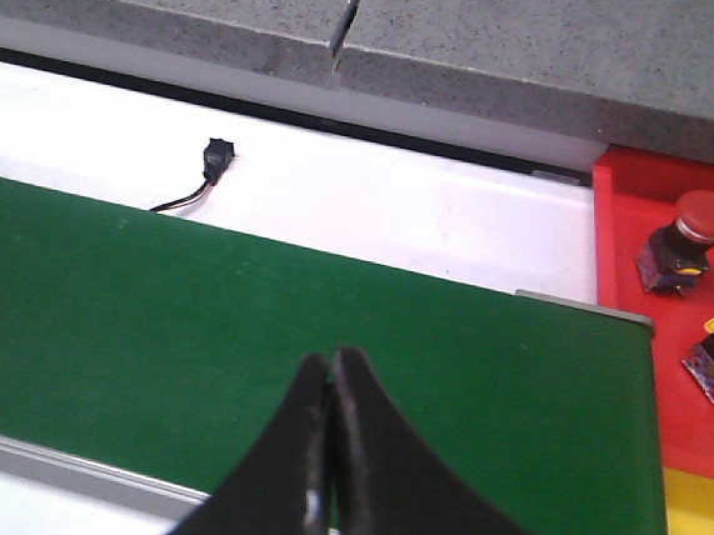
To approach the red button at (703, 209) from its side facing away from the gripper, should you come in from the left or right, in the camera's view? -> Right.
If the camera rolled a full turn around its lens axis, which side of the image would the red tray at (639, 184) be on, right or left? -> Right.
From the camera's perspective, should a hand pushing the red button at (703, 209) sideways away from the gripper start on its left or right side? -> Left.
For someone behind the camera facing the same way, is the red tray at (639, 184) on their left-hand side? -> No.
